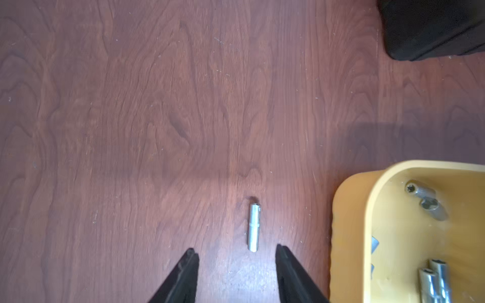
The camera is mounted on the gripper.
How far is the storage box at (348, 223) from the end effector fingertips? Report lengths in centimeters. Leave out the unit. 12.5
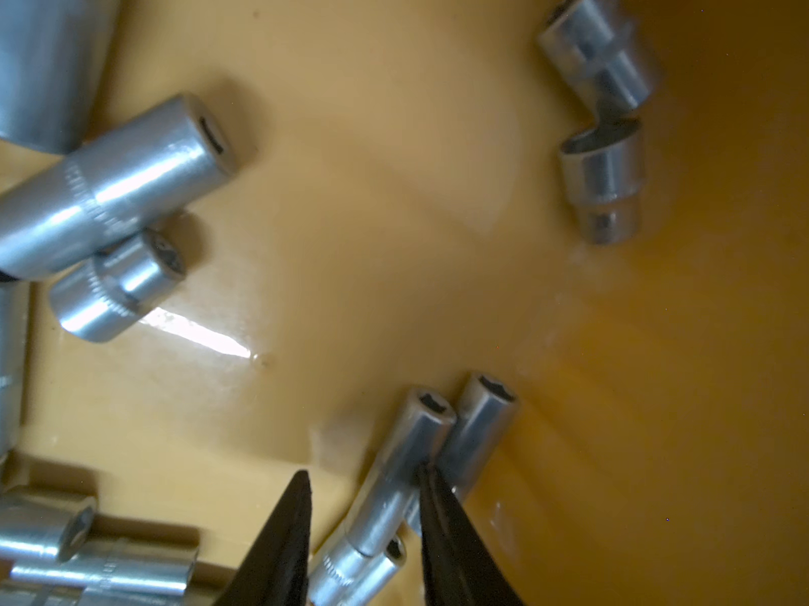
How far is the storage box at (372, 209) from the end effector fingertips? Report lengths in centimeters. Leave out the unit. 7.2
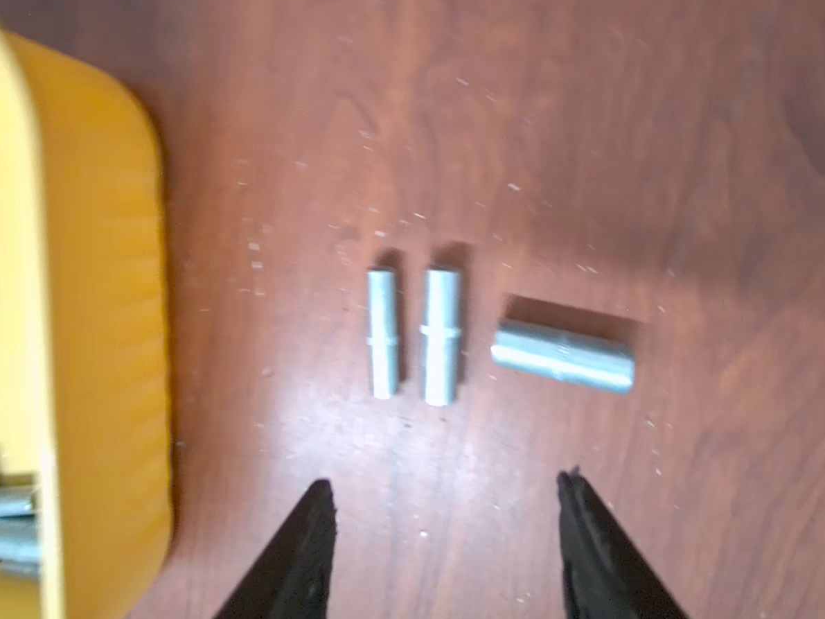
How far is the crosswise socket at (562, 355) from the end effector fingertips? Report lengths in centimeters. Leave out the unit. 7.6
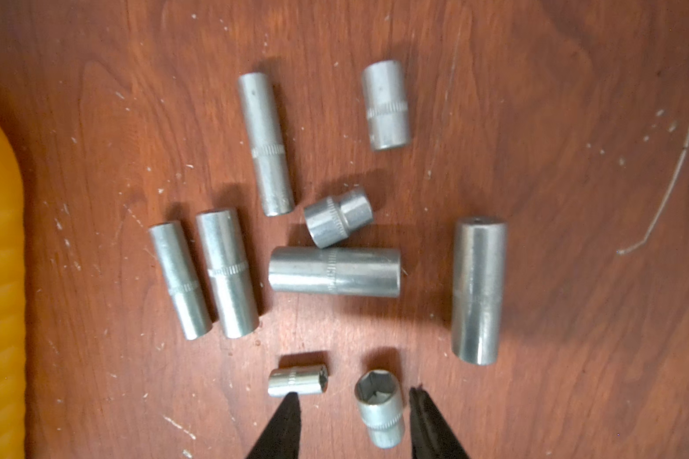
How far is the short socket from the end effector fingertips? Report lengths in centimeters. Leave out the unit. 1.9
